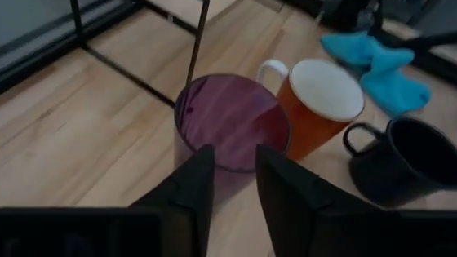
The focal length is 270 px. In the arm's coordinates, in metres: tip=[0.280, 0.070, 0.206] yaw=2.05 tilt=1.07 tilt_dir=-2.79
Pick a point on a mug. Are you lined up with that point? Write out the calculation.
Mug: pixel (320, 94)
Spot straight below the gripper: below the image
Gap right in the image ≈ 0.135 m
Gap up in the image ≈ 0.153 m
Image right, in the arm's axes = (cos(yaw), sin(yaw)) = (cos(2.05), sin(2.05)) = (-0.461, 0.887)
Image up, in the arm's axes = (-sin(yaw), cos(yaw)) = (-0.887, -0.461)
Move = gap right · image right + gap up · image up = 0.135 · (-0.461, 0.887) + 0.153 · (-0.887, -0.461) = (-0.198, 0.049) m
Target = tip + move = (0.280, 0.070) + (-0.198, 0.049) = (0.082, 0.119) m
Length of the move = √((-0.198)² + 0.049²) = 0.204 m
Lined up (within 0.02 m)? 0.204 ≥ 0.02, so no
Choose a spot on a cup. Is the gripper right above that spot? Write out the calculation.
Cup: pixel (409, 166)
Spot straight below the gripper: below the image
Gap right in the image ≈ 0.247 m
Gap up in the image ≈ 0.091 m
Image right, in the arm's axes = (cos(yaw), sin(yaw)) = (cos(2.05), sin(2.05)) = (-0.461, 0.887)
Image up, in the arm's axes = (-sin(yaw), cos(yaw)) = (-0.887, -0.461)
Move = gap right · image right + gap up · image up = 0.247 · (-0.461, 0.887) + 0.091 · (-0.887, -0.461) = (-0.195, 0.177) m
Target = tip + move = (0.280, 0.070) + (-0.195, 0.177) = (0.085, 0.247) m
Length of the move = √((-0.195)² + 0.177²) = 0.263 m
Lined up (within 0.02 m)? 0.263 ≥ 0.02, so no
